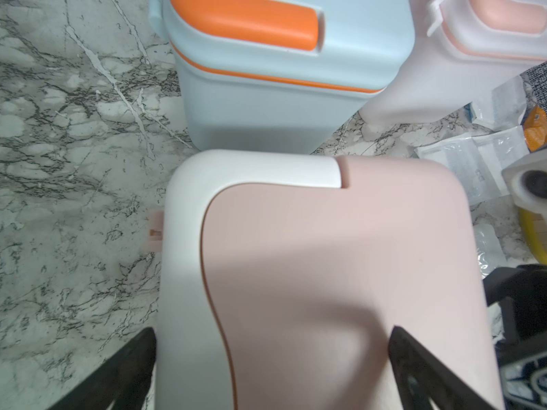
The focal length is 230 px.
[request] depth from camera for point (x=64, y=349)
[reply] approximately 7.1 inches
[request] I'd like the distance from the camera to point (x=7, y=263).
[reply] approximately 7.0 inches
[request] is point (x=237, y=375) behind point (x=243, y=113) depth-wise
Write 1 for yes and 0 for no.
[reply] 0
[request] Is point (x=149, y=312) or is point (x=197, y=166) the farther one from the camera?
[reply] point (x=149, y=312)
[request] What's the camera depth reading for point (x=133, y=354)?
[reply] approximately 3.0 inches
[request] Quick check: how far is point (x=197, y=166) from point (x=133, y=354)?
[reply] approximately 2.7 inches
